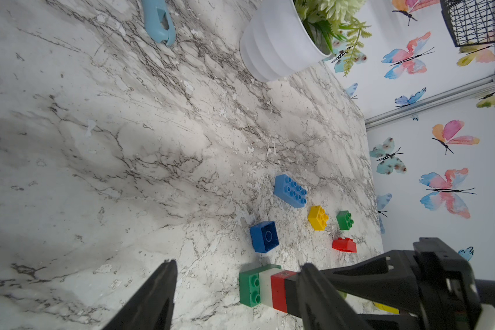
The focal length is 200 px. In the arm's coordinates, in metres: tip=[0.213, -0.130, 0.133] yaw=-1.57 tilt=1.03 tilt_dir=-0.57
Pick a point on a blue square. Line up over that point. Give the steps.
Blue square: pixel (262, 231)
Spot straight below the gripper: (145, 252)
Gap right in the picture ~ 0.147 m
Gap up in the picture ~ 0.018 m
Picture right, in the arm's axes = (cos(yaw), sin(yaw)) = (cos(-1.57), sin(-1.57)) = (0.001, -1.000)
Picture up, in the arm's axes = (-sin(yaw), cos(yaw)) = (1.000, 0.001)
Move = gap right * picture right + gap up * picture up = 0.147 * (0.001, -1.000) + 0.018 * (1.000, 0.001) = (0.018, -0.147) m
Target = tip + move = (0.213, -0.130) + (0.018, -0.147) = (0.231, -0.277) m
Distance to move = sqrt(0.018**2 + (-0.147)**2) = 0.148 m
Already lined up (within 0.02 m)? 0.148 >= 0.02, so no
